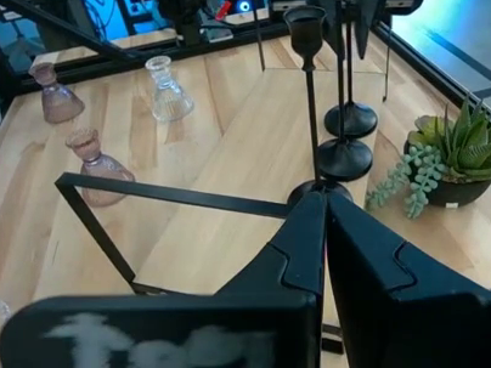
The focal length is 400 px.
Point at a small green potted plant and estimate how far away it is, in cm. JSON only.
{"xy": [461, 151], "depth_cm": 39.3}
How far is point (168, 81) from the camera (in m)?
0.634
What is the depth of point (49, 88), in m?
0.673
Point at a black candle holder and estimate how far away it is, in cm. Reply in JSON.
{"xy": [304, 17], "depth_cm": 36.8}
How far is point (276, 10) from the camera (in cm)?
46.1
